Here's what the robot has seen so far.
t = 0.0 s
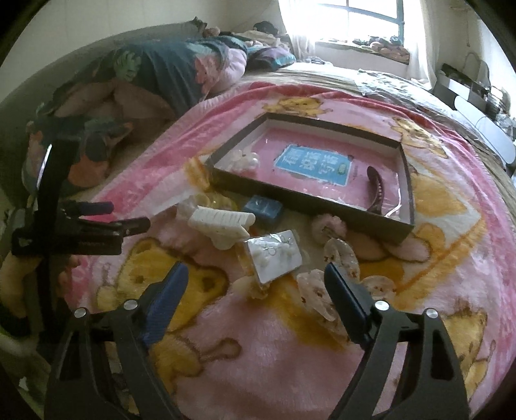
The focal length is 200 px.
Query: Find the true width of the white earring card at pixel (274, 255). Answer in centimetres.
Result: Somewhere near 4.1 centimeters.
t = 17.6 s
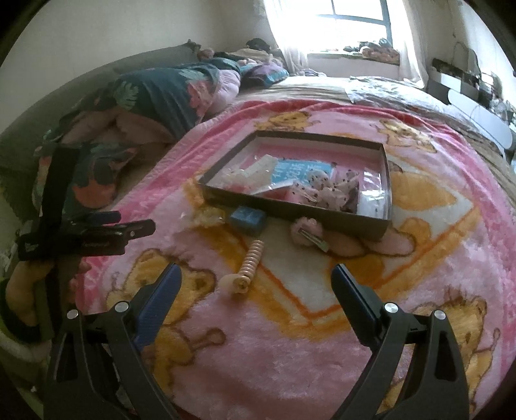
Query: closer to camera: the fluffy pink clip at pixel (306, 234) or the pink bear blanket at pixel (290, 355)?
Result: The pink bear blanket is closer.
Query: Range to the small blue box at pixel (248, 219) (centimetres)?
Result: 26.0 centimeters or so.
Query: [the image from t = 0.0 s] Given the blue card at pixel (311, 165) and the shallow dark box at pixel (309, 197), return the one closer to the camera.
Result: Should be the shallow dark box.
